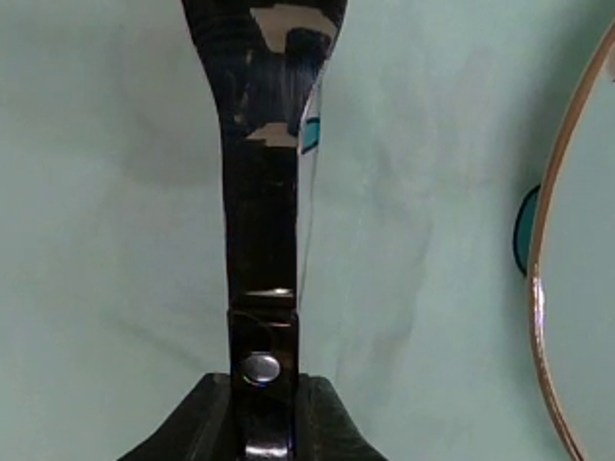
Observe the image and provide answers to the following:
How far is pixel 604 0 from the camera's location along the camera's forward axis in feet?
0.533

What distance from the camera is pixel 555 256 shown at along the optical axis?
172mm

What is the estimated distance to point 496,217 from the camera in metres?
0.181

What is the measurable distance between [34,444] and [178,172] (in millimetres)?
102

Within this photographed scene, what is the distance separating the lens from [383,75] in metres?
0.175

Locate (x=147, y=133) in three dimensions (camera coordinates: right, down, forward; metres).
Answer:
(-0.039, -0.023, 0.190)

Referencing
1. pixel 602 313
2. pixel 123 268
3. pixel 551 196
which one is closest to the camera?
pixel 551 196

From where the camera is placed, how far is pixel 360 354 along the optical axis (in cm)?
19.9

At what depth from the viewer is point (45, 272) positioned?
0.681ft

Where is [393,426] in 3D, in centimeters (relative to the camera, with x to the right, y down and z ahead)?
(2.3, 5.3, 20.4)

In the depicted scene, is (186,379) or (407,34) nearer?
(407,34)

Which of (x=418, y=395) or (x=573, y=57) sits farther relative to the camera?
(x=418, y=395)

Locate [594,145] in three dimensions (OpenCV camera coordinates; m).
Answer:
(0.060, -0.018, 0.164)

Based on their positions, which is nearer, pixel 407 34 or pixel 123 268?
pixel 407 34

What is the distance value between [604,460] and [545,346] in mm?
35

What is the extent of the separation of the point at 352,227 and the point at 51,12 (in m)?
0.088

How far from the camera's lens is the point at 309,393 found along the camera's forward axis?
127 millimetres

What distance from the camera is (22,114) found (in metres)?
0.194

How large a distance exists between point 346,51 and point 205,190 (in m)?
0.048

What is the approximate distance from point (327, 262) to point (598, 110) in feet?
0.234

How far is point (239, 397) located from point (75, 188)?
9.3 cm

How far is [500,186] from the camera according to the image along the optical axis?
0.585 ft

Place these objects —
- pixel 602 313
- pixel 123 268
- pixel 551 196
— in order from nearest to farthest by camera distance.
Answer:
pixel 551 196, pixel 602 313, pixel 123 268
